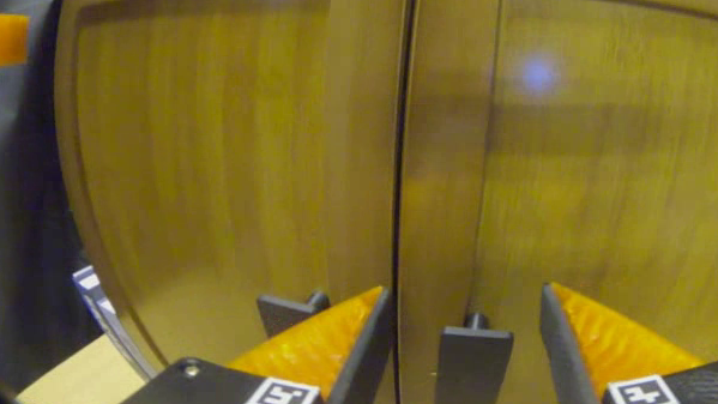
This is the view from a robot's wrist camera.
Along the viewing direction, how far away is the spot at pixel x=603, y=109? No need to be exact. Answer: 11 centimetres
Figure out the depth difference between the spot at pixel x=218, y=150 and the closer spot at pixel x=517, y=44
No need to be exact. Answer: 6 centimetres
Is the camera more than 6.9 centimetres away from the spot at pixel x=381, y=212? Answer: yes
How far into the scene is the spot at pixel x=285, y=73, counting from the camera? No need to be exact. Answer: 15 centimetres
